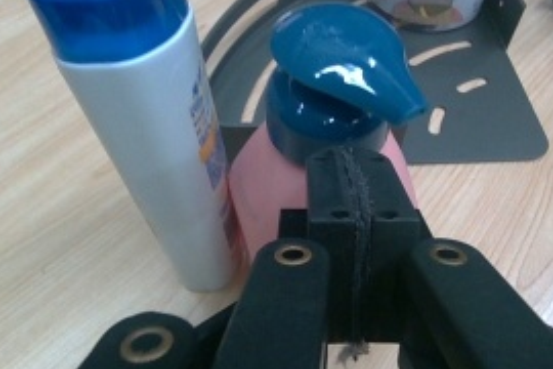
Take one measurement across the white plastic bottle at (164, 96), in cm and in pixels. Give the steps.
Real size ≈ 3.7 cm
Endpoints: (88, 118), (208, 84)
Apparent size = √((208 − 88)² + (118 − 84)²) = 125 px
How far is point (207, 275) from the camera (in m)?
0.209
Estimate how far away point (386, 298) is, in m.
0.085
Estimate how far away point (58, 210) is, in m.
0.252
